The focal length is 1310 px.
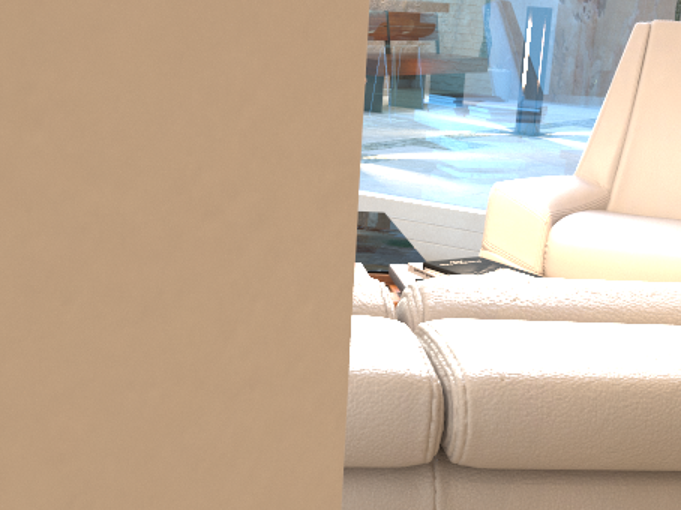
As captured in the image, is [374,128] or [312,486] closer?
[312,486]

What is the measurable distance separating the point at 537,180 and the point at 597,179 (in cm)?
31

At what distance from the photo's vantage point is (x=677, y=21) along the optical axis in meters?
4.43

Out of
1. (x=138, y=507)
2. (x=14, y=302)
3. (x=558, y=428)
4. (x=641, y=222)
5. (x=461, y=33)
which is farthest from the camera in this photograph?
(x=461, y=33)

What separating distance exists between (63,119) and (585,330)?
84 cm

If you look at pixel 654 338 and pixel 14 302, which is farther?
pixel 654 338

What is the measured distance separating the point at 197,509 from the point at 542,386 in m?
0.58

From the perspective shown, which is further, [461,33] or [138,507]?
[461,33]

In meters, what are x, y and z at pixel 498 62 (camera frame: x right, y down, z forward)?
(0.61, -0.72, 5.27)

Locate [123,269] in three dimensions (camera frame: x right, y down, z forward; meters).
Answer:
(-0.09, 0.01, 0.55)

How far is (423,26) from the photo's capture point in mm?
5432

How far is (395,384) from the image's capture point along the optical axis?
1.12m

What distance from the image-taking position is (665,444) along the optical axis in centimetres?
115

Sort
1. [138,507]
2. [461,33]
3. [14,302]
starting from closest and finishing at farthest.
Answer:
[14,302] < [138,507] < [461,33]

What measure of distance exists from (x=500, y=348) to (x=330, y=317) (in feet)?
1.73

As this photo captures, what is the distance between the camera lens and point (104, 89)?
1.75 feet

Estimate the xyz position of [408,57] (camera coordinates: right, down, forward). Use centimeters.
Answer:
(28, -76, 548)

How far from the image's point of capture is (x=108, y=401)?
1.82 ft

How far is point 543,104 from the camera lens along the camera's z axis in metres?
5.18

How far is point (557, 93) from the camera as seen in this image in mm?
5148

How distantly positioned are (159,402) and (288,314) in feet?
0.33

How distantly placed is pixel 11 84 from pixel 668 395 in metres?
0.79

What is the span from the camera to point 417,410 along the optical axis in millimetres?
1120
